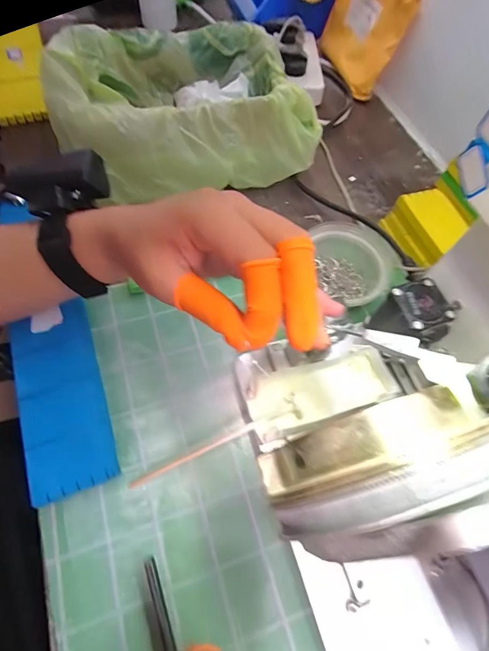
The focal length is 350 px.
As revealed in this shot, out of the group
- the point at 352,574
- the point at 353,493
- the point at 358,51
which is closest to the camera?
the point at 353,493

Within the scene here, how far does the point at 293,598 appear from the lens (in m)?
0.270

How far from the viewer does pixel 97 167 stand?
0.269 m

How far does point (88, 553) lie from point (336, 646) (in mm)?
195

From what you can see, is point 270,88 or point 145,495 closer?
point 145,495

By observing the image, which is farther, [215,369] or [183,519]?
[215,369]

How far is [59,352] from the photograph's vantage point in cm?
32.5

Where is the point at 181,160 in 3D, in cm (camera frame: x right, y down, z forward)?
(-7.2, -18.7, 39.5)

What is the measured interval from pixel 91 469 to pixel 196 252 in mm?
200

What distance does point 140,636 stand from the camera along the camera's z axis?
0.252 metres

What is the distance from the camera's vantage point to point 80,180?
254 millimetres

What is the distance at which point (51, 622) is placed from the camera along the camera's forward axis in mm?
253

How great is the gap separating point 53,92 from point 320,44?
43.2 cm

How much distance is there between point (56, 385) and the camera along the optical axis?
1.018 ft

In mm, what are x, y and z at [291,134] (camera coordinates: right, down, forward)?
(53, -215, 392)

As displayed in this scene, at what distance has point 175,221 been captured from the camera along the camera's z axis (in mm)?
194

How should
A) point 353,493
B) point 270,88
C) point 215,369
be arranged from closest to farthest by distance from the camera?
1. point 353,493
2. point 215,369
3. point 270,88

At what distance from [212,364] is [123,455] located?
0.115 m

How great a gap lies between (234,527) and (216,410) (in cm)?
9.8

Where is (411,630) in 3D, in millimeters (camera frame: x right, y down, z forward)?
(120, 220, 251)

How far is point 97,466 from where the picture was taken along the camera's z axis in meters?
0.279

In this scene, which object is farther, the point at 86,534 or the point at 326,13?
the point at 326,13
